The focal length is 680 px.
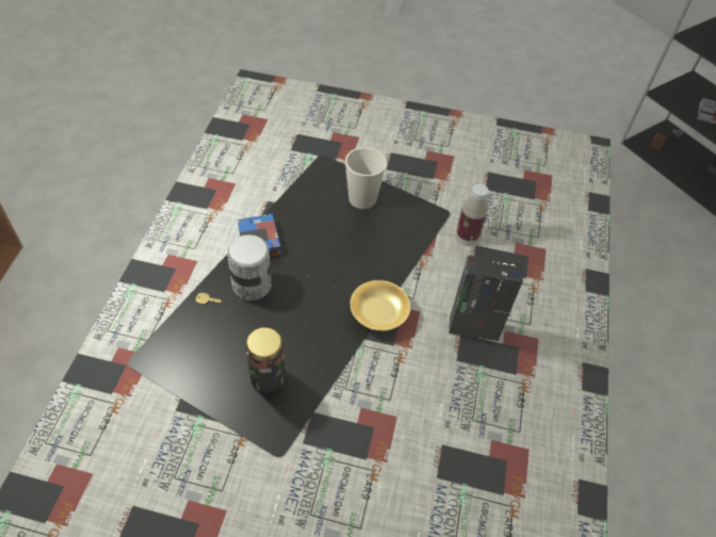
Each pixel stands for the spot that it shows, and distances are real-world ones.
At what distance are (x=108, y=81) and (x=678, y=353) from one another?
7.548 ft

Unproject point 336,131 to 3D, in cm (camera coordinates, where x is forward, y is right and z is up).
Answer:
(158.0, -5.1, 31.9)

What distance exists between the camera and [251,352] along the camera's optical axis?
42.02 inches

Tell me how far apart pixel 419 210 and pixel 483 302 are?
33.9 centimetres

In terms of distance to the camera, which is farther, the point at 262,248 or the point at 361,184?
the point at 361,184

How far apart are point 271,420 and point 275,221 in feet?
1.457

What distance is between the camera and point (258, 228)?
1342 millimetres

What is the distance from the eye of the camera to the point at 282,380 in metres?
1.156

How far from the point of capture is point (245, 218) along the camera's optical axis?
135.5cm

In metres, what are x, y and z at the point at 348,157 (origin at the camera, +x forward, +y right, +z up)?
(1.376, -0.019, 0.226)

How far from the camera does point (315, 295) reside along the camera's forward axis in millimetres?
1287

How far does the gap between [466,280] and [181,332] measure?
0.515 meters

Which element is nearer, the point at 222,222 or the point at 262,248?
the point at 262,248

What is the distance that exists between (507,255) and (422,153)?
0.329 meters

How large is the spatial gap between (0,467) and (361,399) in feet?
3.688

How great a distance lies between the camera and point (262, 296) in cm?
127.0

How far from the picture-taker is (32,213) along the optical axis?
2256mm

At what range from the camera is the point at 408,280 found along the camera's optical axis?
4.344 ft

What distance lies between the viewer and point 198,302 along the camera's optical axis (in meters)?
1.258

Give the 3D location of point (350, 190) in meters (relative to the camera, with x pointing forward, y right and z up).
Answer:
(1.403, -0.017, 0.162)
